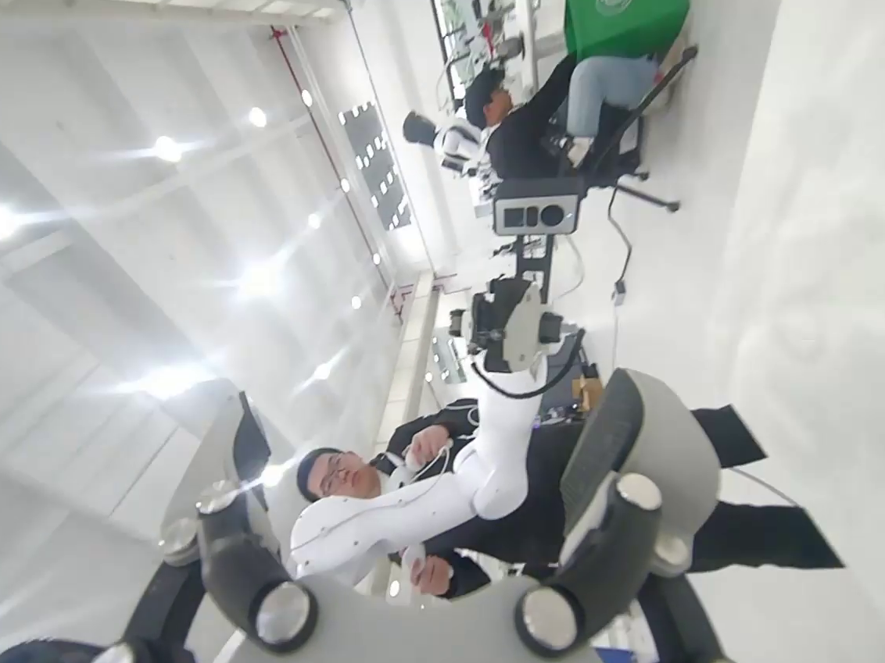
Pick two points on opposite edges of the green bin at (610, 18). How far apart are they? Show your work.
True size ~ 50.9 cm
Edges: (564, 21), (684, 21)
Apparent size = 684 - 564 = 120 px
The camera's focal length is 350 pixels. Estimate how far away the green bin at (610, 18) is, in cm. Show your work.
Distance = focal length * true size / apparent size = 350 * 50.9 / 120 = 148.5 cm
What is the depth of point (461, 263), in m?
6.984
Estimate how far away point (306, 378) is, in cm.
547.7
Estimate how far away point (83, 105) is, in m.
3.491
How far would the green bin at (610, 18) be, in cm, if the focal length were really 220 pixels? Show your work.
Distance = focal length * true size / apparent size = 220 * 50.9 / 120 = 93.3 cm
